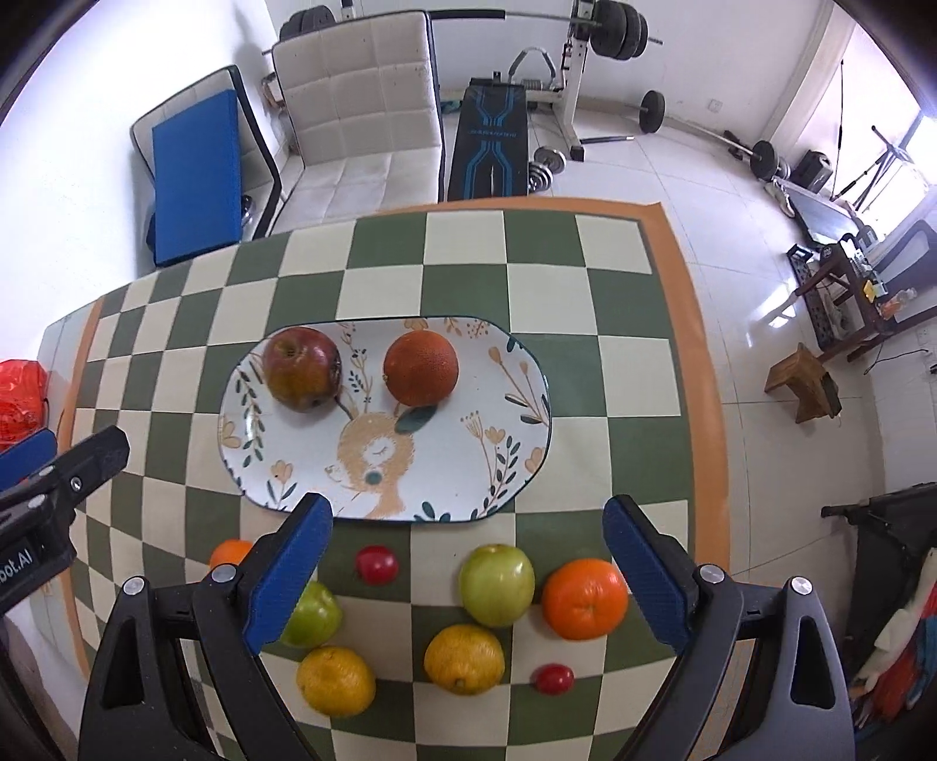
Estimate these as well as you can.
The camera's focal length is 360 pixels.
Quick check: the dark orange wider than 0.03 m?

Yep.

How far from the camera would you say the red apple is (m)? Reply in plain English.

Estimated at 0.238 m.

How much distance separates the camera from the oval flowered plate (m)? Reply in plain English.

Roughly 0.262 m.

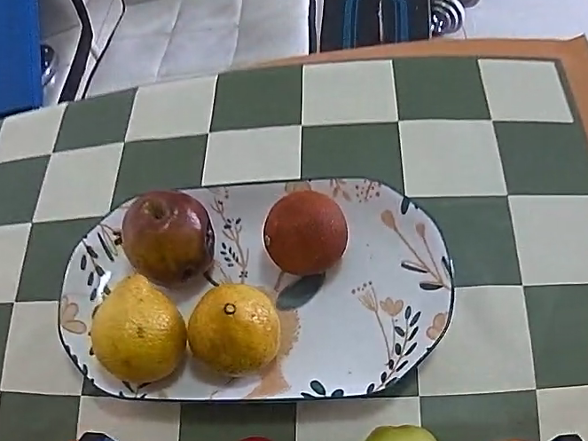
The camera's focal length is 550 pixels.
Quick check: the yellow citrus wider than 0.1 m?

Nope.

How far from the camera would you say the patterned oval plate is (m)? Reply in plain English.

Estimated at 0.361 m.

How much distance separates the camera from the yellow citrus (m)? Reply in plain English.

Roughly 0.314 m.

